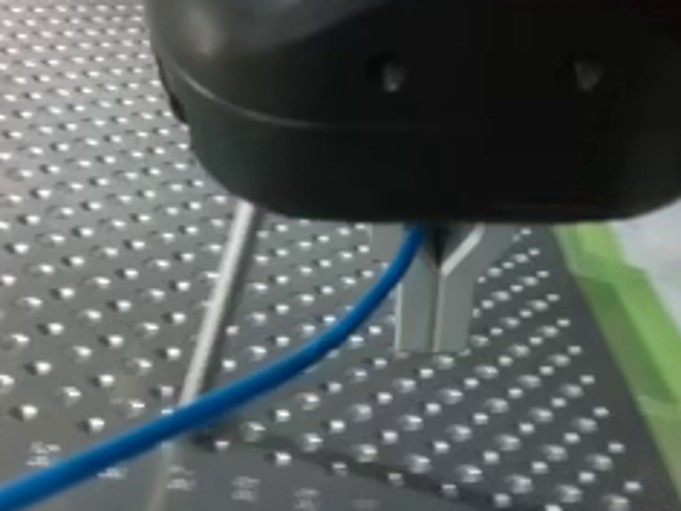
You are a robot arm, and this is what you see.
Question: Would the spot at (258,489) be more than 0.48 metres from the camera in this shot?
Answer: No

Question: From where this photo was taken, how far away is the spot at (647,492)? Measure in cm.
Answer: 33.3 centimetres

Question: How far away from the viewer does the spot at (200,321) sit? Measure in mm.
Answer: 330 millimetres

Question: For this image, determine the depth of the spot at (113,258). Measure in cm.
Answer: 34.6 centimetres

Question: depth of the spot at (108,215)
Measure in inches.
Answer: 14.4 inches

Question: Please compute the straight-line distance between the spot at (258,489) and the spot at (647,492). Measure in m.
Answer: 0.158 metres

